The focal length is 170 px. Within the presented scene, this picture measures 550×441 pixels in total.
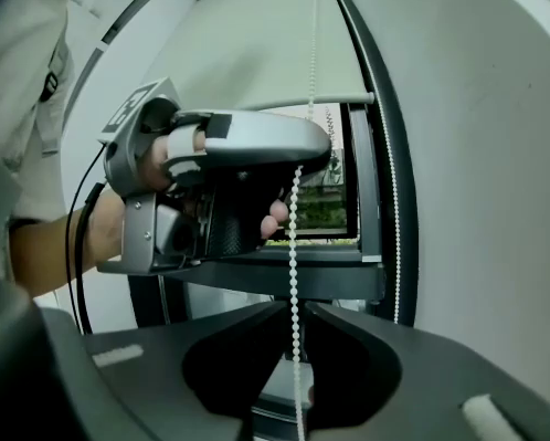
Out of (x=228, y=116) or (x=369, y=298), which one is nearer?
(x=228, y=116)

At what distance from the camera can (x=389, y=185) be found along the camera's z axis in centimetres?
22.1

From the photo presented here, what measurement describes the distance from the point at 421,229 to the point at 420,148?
110mm

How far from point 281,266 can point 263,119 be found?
10.11 inches

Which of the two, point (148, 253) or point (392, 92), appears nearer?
point (148, 253)

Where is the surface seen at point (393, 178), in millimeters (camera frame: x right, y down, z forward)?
(172, -63, 204)

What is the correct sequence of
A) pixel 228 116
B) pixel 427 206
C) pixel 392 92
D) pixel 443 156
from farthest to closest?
pixel 392 92 > pixel 427 206 > pixel 443 156 > pixel 228 116

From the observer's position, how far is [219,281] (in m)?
0.35

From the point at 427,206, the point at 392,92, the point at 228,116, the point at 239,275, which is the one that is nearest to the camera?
the point at 228,116

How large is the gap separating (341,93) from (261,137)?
283 mm

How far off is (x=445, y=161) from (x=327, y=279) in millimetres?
244

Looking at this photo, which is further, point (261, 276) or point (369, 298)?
point (261, 276)

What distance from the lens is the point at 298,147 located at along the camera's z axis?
0.09m

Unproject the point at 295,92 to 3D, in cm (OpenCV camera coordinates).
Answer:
(3.2, -24.8, 27.7)

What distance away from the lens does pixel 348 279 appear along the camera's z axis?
0.26 meters

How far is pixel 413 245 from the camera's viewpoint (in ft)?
0.61

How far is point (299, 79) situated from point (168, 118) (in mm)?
302

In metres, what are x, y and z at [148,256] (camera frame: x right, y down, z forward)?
(-0.083, 0.023, 0.097)

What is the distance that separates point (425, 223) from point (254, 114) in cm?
22.8

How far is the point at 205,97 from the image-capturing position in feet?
1.12

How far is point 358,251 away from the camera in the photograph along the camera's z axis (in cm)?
26.0

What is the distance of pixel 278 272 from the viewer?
303 mm

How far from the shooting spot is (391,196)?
0.706ft
